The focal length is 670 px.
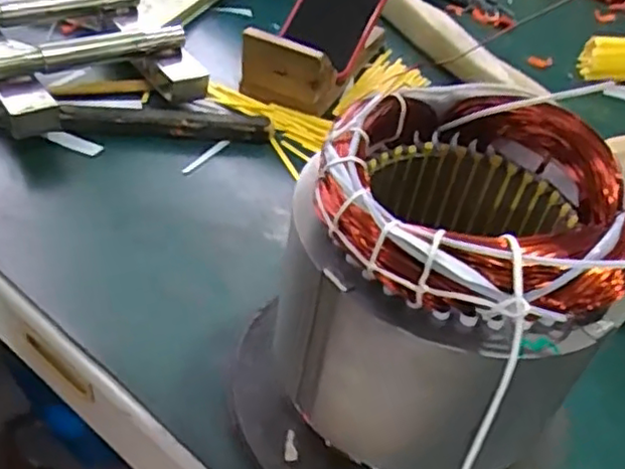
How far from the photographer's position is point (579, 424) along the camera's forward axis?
15.44 inches

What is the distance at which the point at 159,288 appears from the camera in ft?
1.46

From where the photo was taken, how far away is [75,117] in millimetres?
555

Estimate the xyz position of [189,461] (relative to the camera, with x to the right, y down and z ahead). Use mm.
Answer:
(-70, 129, 370)

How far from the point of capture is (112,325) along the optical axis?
16.75 inches

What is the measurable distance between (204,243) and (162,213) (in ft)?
0.15

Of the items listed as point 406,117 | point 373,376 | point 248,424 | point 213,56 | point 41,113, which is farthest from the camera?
point 213,56

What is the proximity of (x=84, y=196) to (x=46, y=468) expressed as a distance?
0.70 metres

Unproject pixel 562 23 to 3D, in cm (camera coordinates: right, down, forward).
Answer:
(31.0, -26.2, 86.0)

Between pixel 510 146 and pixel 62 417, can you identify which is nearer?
pixel 510 146

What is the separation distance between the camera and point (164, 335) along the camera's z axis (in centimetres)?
42.1

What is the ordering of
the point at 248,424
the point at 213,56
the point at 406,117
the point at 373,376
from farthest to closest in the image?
1. the point at 213,56
2. the point at 248,424
3. the point at 406,117
4. the point at 373,376

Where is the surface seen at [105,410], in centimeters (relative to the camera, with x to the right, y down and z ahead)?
(-16.6, 14.1, 52.2)

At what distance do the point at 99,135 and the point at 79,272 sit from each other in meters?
0.15

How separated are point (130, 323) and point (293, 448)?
0.14 m

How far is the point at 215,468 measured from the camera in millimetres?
360

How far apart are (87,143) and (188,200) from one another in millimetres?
107

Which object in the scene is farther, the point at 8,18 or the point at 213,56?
the point at 213,56

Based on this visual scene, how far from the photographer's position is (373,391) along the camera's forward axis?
1.007ft

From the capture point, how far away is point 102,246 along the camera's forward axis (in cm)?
47.2

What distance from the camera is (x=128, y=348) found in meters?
0.41

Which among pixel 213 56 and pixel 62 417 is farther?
pixel 62 417

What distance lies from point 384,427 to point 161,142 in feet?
1.11
